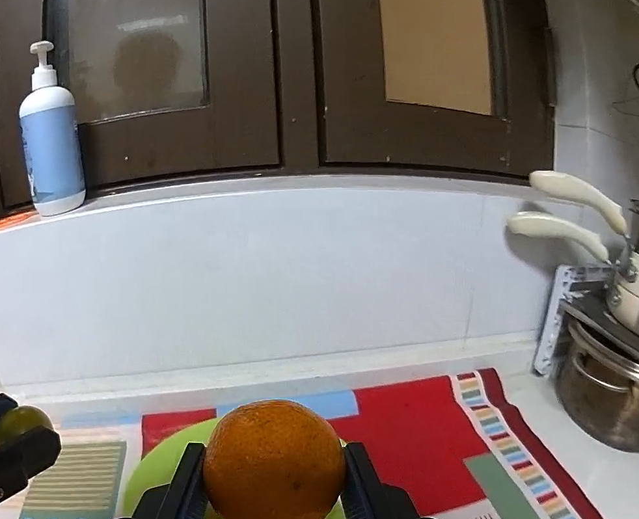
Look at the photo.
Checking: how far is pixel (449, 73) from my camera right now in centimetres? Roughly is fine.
about 46 cm
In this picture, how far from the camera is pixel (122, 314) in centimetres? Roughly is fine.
about 37 cm
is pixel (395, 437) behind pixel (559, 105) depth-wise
no
